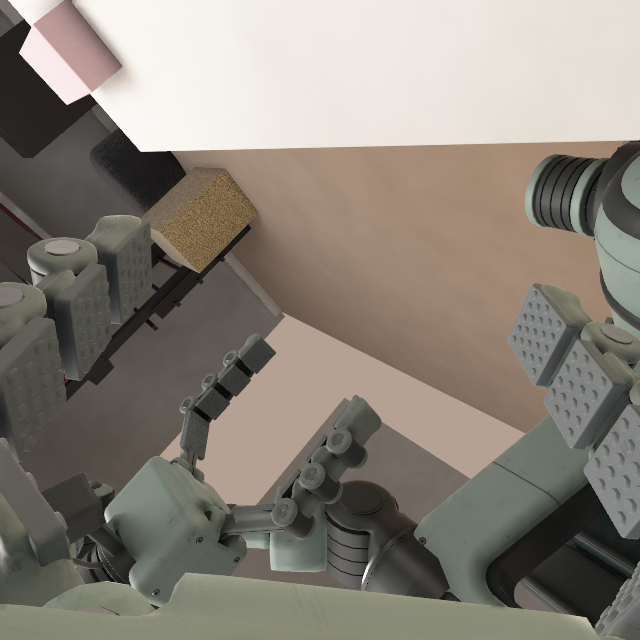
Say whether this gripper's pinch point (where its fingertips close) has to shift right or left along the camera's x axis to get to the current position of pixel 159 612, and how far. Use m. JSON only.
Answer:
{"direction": "left", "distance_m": 0.021}

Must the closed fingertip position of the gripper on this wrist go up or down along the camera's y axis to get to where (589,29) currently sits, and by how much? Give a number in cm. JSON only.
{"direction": "up", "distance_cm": 10.4}

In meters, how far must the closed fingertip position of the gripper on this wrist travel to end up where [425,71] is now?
0.176

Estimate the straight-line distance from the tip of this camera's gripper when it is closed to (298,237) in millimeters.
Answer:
2827

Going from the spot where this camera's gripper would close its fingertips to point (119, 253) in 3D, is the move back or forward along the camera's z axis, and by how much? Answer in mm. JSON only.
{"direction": "back", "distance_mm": 29}

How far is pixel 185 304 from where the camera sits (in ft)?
14.713

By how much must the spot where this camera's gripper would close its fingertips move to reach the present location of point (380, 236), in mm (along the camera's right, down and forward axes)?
(268, -367, 2020)

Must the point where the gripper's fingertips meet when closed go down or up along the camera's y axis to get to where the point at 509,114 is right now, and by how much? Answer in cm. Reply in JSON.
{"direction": "up", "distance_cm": 9.5}

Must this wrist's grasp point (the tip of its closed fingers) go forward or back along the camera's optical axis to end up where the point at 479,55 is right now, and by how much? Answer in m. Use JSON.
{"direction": "forward", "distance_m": 0.083}

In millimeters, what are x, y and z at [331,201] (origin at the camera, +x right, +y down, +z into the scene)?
(54, -554, 2233)

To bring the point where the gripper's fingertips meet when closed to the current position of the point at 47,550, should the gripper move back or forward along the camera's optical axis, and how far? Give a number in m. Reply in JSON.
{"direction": "back", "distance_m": 0.090}

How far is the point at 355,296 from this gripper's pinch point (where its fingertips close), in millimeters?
2922

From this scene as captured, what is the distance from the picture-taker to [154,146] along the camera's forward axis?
738 millimetres

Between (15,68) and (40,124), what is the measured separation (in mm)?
303

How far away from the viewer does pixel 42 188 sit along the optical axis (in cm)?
359.0

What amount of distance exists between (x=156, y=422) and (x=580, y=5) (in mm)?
4891

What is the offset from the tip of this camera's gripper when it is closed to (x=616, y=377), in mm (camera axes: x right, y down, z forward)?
(62, 25, -40)

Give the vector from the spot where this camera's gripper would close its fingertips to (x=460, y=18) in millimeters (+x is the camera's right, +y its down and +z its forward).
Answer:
(59, -130, 75)

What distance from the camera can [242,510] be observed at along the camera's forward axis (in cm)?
27.3
